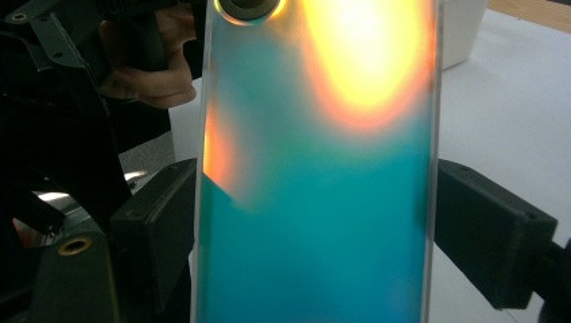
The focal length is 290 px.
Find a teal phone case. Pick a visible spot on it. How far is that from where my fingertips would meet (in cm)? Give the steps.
Where the fingertips would meet: pixel (308, 178), depth ≈ 11.2 cm
Teal phone case: pixel (319, 82), depth ≈ 7.7 cm
Forward = object depth - fingertip depth = 7.7 - 11.2 = -3.5 cm
Right of the fingertips ≈ 0.0 cm
Down from the fingertips ≈ -2.7 cm
Total distance = sqrt(forward^2 + right^2 + down^2) = sqrt((-3.5)^2 + 0.0^2 + (-2.7)^2) = 4.4 cm
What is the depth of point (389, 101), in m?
0.075
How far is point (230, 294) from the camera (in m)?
0.079
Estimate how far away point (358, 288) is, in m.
0.077
